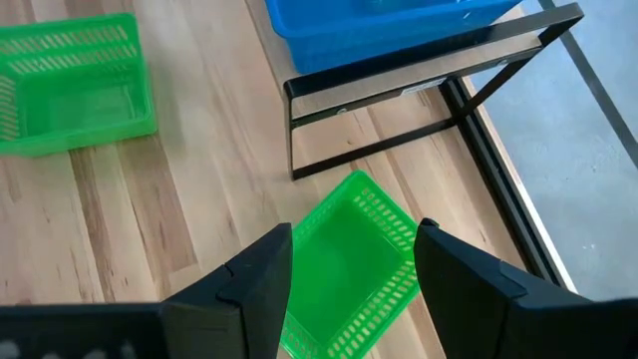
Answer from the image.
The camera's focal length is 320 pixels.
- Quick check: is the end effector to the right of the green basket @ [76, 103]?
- Yes
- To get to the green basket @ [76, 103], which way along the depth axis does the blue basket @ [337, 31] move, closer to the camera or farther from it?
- Farther
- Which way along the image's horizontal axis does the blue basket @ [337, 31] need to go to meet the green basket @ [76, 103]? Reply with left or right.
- Left
